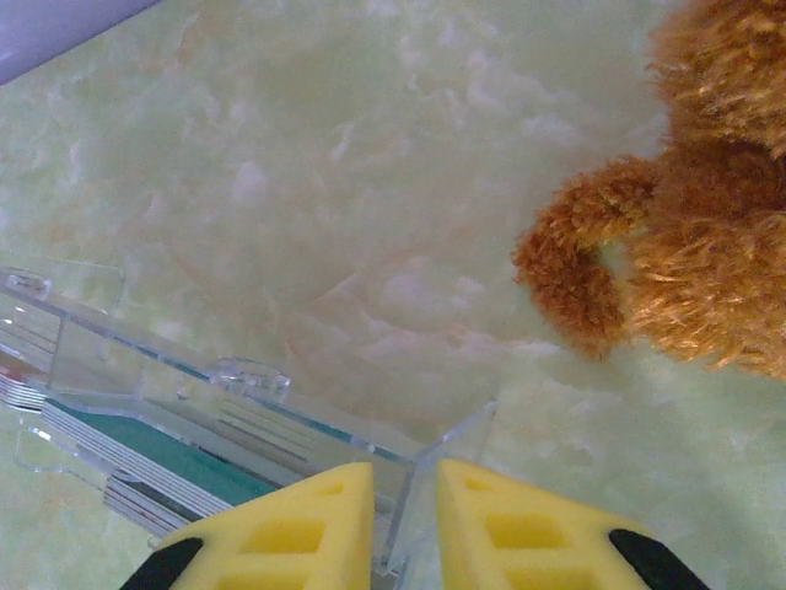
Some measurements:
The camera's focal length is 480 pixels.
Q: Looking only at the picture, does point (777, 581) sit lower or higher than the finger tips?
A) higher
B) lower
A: B)
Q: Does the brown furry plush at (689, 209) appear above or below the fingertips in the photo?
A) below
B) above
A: B)
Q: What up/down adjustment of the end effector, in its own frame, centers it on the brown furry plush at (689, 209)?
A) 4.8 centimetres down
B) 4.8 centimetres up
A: B)
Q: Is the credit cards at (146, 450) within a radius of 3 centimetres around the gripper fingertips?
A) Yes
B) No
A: B)
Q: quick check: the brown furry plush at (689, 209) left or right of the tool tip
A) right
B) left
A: A)
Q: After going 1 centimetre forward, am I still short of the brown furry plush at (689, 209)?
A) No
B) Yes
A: B)
